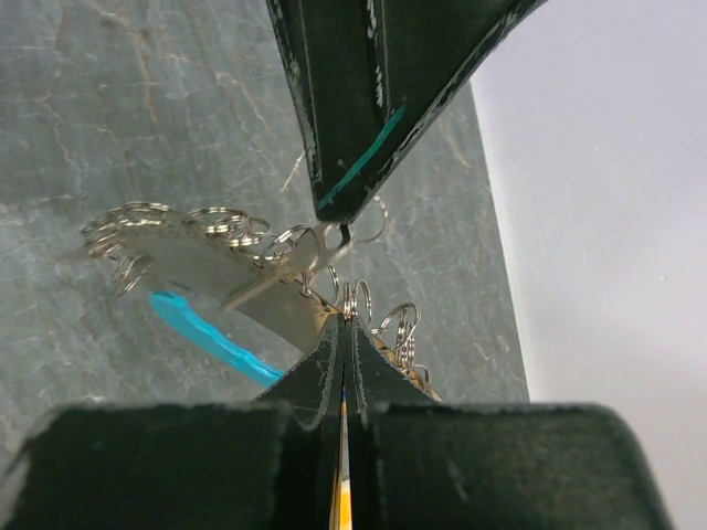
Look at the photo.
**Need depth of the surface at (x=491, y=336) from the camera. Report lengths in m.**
0.605 m

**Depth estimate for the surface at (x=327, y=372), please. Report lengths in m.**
0.096 m

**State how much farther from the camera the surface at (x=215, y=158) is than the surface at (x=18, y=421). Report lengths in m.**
0.113 m

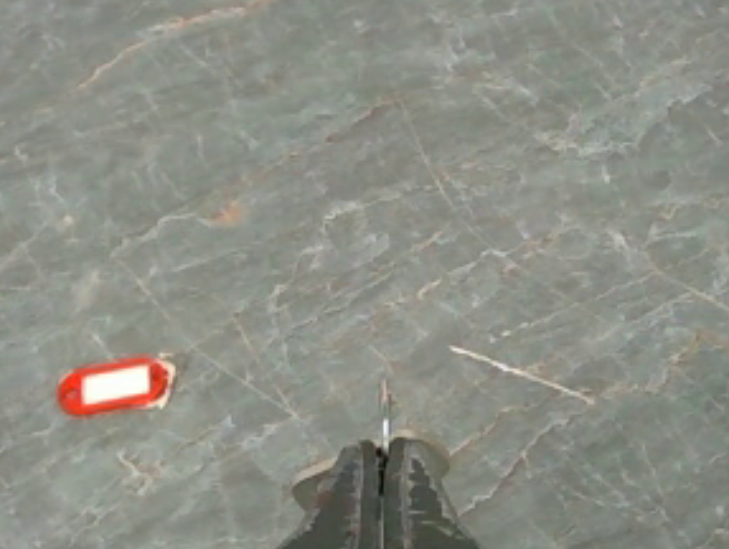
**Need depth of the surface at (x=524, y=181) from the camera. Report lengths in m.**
0.499 m

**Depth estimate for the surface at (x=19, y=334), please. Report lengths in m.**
0.469 m

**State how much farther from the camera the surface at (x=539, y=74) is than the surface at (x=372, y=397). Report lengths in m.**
0.107 m

